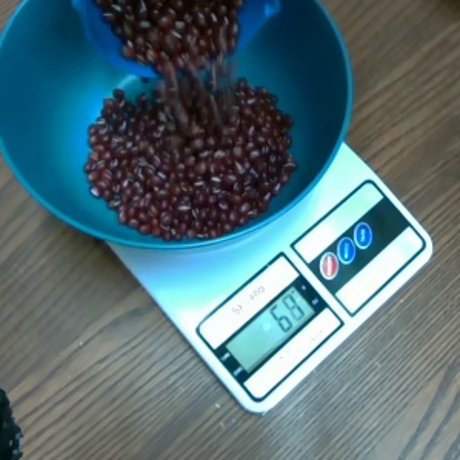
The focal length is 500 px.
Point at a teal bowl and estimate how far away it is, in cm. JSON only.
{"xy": [54, 79], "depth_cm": 27.0}
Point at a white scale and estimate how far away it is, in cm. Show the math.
Location: (270, 294)
Opposite edges: (183, 333), (374, 174)
Span in pixels = √((374 - 183)² + (333 - 174)²) = 249 px
True span ≈ 15.1 cm
Distance from the camera = focal length × true span / span in pixels = 500 × 15.1 / 249 = 30.3 cm
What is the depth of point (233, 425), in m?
0.284
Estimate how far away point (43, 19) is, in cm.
24.9
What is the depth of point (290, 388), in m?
0.279
